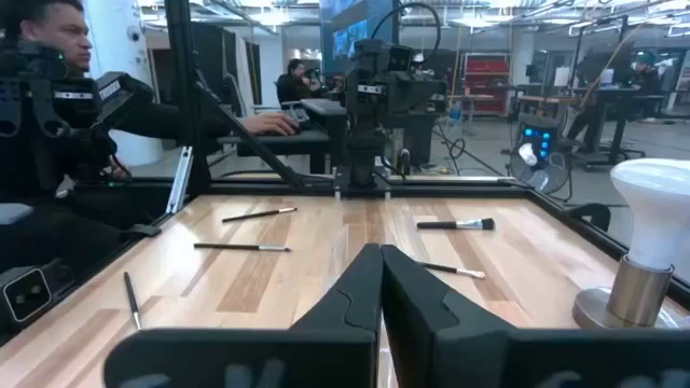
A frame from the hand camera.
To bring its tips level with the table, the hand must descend 205 millimetres.
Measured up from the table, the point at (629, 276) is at 68 millimetres.
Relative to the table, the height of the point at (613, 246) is 16 millimetres.
